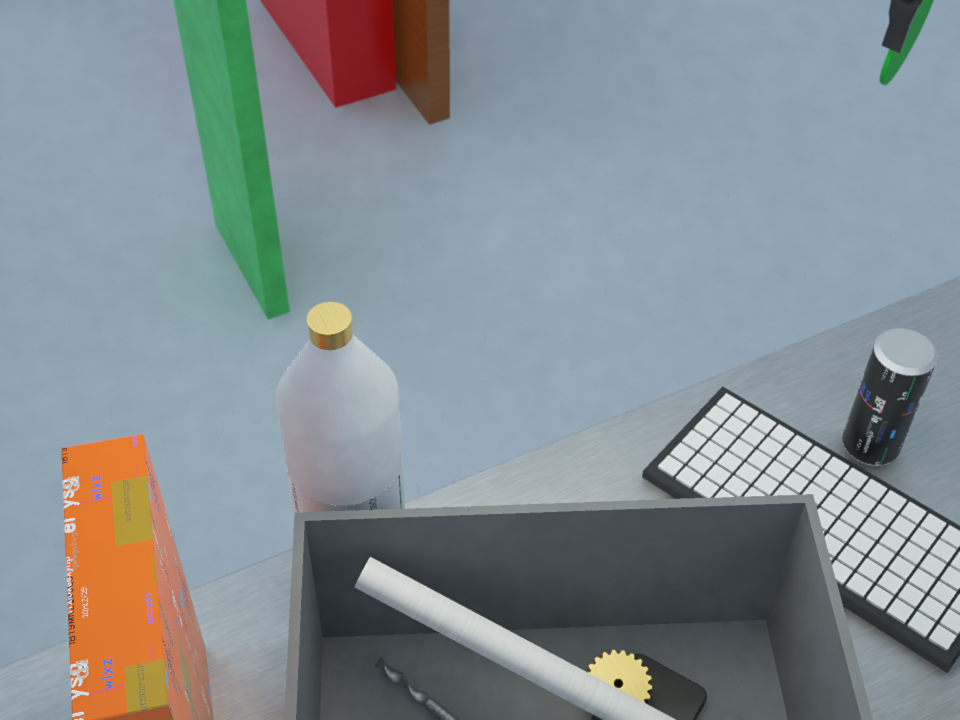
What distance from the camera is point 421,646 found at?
3.526 ft

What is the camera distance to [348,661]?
106.5cm

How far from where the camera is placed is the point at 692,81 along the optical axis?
9.334ft

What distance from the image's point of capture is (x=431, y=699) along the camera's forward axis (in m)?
1.03

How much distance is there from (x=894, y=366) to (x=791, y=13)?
2099 millimetres

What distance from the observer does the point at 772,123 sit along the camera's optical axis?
108.40 inches

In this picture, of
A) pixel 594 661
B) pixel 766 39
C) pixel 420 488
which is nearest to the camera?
pixel 594 661

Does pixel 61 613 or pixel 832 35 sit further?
pixel 832 35

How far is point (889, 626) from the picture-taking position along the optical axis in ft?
3.54

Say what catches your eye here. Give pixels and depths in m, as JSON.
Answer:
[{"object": "coaster", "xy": [899, 57], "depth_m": 1.103}, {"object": "bottle", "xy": [340, 421], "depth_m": 0.918}]

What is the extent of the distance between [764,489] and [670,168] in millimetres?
1577

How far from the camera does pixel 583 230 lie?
8.309 ft

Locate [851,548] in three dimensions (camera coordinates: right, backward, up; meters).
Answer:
(0.316, -1.125, -0.160)

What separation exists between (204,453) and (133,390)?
193 millimetres

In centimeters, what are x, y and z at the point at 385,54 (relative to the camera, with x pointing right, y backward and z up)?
(-19.5, -273.0, 63.0)

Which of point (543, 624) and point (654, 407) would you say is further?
point (654, 407)

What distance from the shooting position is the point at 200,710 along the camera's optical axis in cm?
93.1

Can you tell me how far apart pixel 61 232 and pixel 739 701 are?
1.85 m
